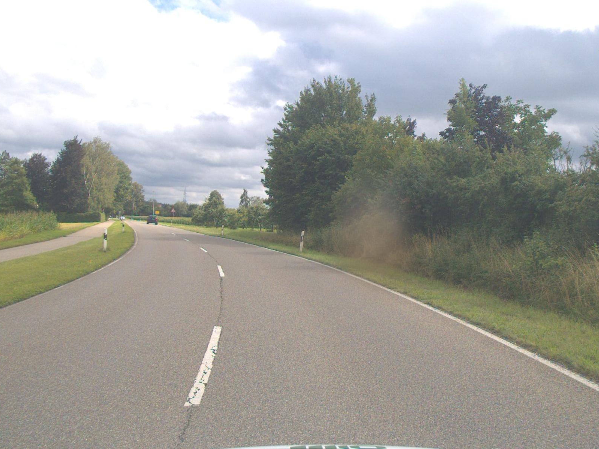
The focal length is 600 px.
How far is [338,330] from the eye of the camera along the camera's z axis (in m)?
8.60

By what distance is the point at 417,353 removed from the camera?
727 centimetres

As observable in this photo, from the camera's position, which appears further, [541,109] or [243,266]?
[541,109]

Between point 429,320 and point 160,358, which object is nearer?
point 160,358

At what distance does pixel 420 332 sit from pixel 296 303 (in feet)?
11.3

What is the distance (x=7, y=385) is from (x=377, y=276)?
11.7 metres

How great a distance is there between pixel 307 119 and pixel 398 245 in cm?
2383

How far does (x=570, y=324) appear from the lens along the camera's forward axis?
9740 mm

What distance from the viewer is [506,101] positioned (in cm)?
3945

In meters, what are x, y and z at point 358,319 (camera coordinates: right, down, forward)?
(0.94, 1.45, 9.67)

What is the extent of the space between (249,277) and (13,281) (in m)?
5.96

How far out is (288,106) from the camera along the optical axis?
150ft

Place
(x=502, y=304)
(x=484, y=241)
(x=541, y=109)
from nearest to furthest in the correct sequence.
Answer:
(x=502, y=304), (x=484, y=241), (x=541, y=109)

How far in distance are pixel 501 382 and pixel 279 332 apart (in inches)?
135

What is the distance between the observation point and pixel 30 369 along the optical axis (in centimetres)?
630

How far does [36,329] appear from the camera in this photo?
8.74 meters

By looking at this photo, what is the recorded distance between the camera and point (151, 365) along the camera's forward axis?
6.65 m

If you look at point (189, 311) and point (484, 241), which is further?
point (484, 241)

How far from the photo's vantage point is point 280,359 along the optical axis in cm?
688

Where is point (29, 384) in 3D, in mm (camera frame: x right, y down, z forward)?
(-2578, 1454, 5812)

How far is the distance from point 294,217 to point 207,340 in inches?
1363

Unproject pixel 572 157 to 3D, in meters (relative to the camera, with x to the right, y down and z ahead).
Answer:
(7.38, -1.72, 16.23)

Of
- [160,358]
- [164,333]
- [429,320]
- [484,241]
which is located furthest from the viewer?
[484,241]
